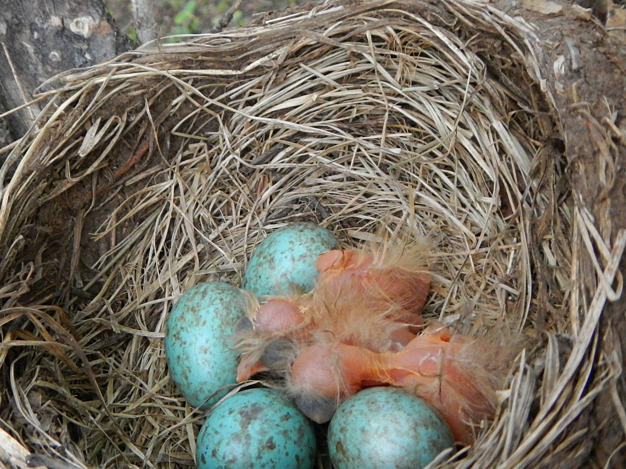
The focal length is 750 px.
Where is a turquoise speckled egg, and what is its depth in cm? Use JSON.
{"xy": [384, 436], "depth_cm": 15.9}
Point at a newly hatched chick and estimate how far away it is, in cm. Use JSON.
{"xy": [411, 371], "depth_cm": 17.6}
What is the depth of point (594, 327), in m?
0.14
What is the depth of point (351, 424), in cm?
16.5
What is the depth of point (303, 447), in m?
0.17
